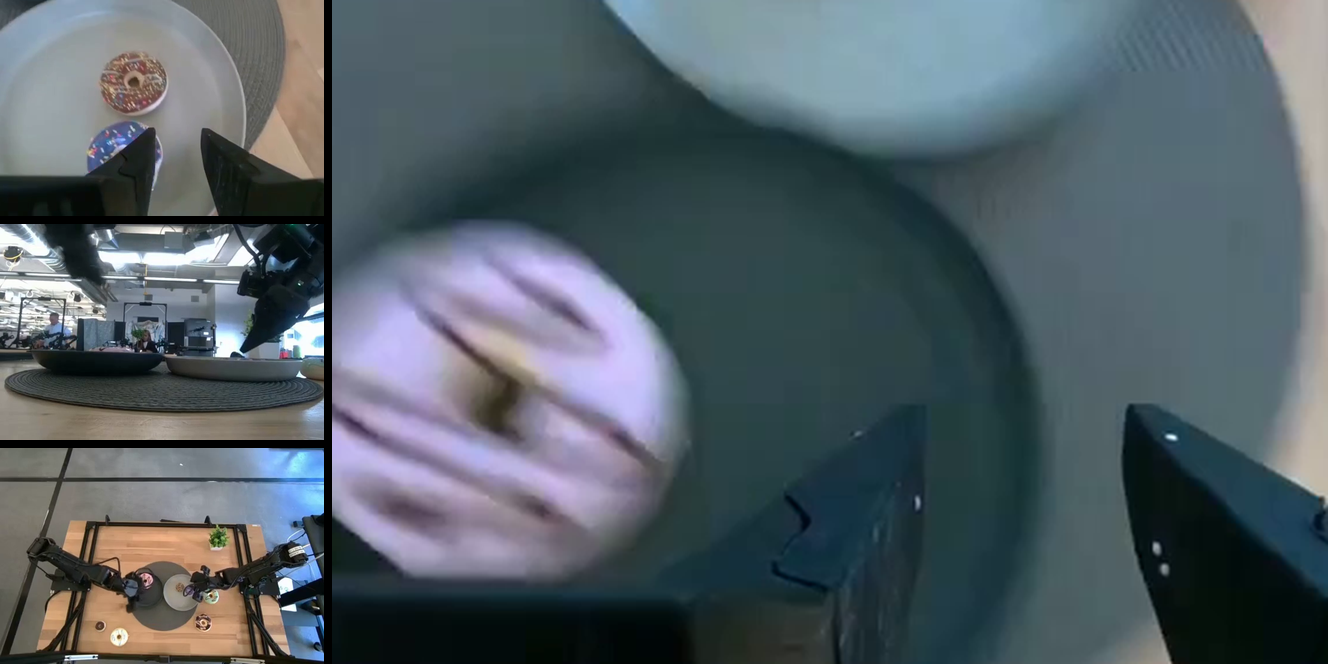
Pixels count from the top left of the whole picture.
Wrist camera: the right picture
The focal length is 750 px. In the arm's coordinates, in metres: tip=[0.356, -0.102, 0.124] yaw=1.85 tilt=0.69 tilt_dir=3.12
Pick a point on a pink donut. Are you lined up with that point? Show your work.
Pink donut: at (482, 406)
Where the gripper would land if lowered vertically: (872, 495)
Error right in the picture ≈ -0.102 m
Error up in the picture ≈ 0.018 m
Picture right, in the arm's axes = (cos(yaw), sin(yaw)) = (cos(1.85), sin(1.85)) = (-0.276, 0.961)
Picture up, in the arm's axes = (-sin(yaw), cos(yaw)) = (-0.961, -0.276)
Move = error right × picture right + error up × picture up = -0.102 × (-0.276, 0.961) + 0.018 × (-0.961, -0.276) = (0.011, -0.103) m
New position = tip + move = (0.356, -0.102) + (0.011, -0.103) = (0.367, -0.205) m
Length of the move = √(0.011² + (-0.103)²) = 0.104 m
Lined up (within 0.02 m)? 0.104 ≥ 0.02, so no
